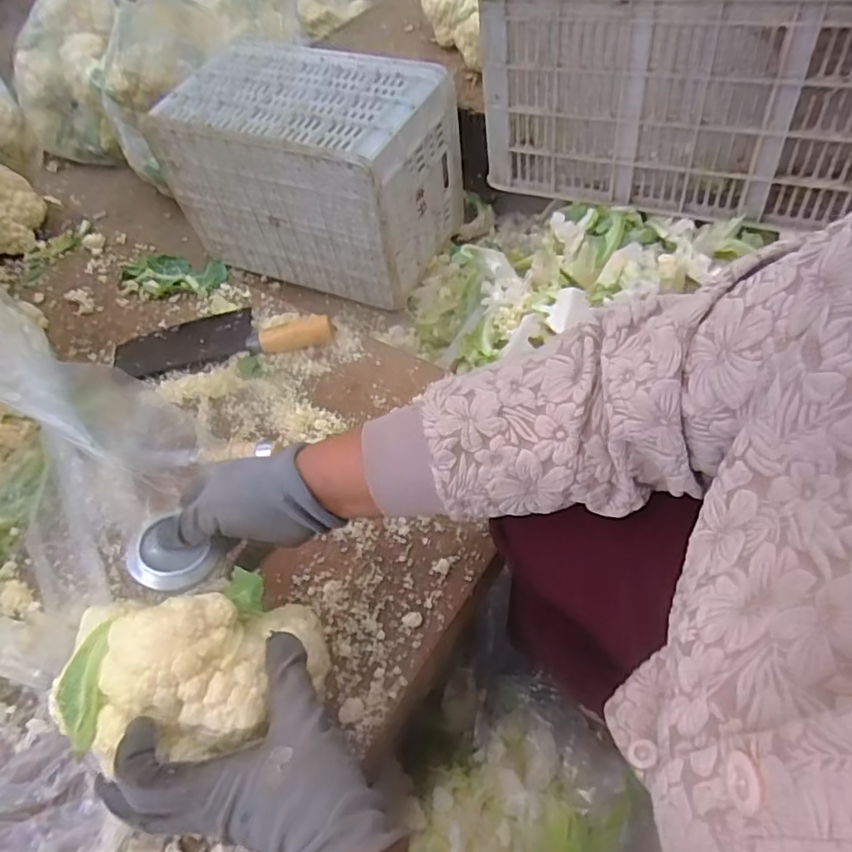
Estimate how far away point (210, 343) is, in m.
0.683
